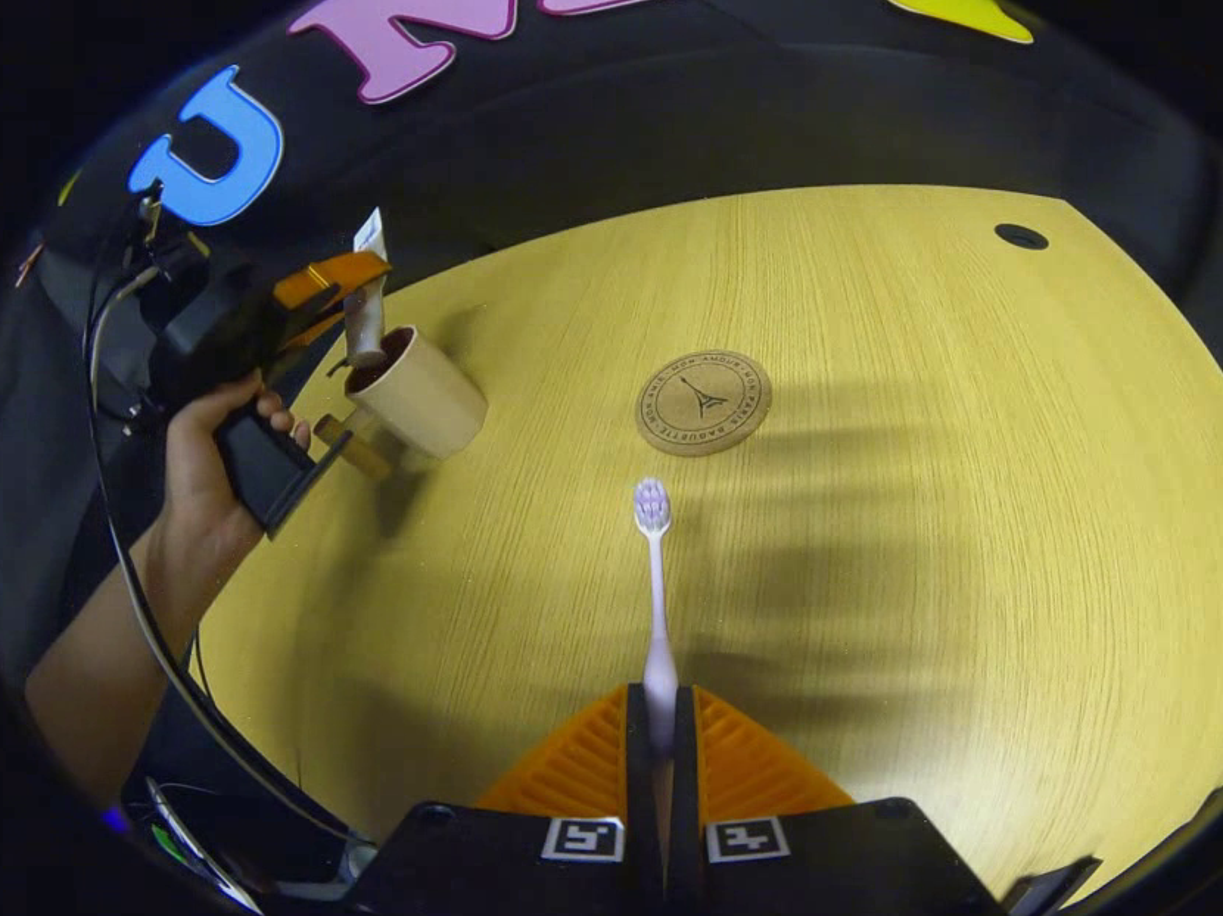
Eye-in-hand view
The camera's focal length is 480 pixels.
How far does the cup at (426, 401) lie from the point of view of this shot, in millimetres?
Roughly 329 millimetres.

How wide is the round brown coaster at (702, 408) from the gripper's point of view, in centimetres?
Around 9.4 centimetres, I'd say.

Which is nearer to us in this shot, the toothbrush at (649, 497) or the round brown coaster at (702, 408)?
The closer one is the toothbrush.

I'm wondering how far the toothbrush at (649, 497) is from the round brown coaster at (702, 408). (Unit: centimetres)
Around 14.7 centimetres.

